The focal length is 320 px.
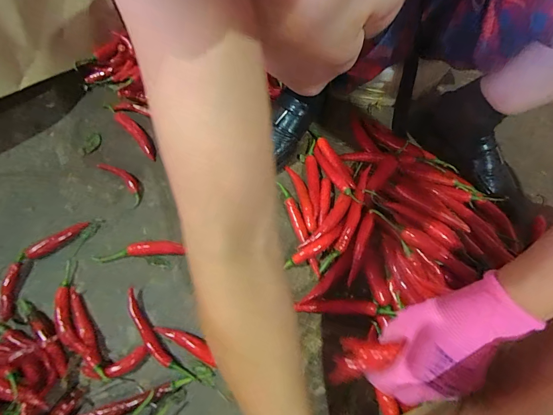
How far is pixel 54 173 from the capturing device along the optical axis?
562 millimetres

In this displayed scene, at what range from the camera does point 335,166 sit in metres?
0.53

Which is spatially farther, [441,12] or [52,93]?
[52,93]

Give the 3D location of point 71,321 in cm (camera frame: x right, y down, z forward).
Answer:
(-27.4, 15.3, 43.6)

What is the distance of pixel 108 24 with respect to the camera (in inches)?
25.76

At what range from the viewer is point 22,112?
23.16 inches

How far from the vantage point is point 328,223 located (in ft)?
1.61

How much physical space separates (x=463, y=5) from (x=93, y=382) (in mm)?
648

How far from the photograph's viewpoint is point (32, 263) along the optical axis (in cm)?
48.1

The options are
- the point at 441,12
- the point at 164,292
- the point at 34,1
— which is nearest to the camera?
the point at 441,12

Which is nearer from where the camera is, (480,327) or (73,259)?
(480,327)

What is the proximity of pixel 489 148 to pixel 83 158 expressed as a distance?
0.69 m

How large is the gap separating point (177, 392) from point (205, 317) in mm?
259

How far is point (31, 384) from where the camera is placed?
0.40 m

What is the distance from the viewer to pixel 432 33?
0.41 m

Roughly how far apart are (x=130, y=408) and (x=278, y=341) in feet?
0.94

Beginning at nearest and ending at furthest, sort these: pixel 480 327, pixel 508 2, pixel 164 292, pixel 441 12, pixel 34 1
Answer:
pixel 480 327
pixel 508 2
pixel 441 12
pixel 164 292
pixel 34 1

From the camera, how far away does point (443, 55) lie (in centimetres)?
42.9

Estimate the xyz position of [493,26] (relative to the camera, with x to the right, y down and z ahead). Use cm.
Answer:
(24.6, -20.4, 35.7)

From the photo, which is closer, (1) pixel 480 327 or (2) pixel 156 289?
(1) pixel 480 327

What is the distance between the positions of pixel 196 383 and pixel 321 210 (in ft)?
0.97

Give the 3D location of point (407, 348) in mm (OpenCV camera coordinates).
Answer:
(127, 135, 305)

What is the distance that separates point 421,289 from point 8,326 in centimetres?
56.2
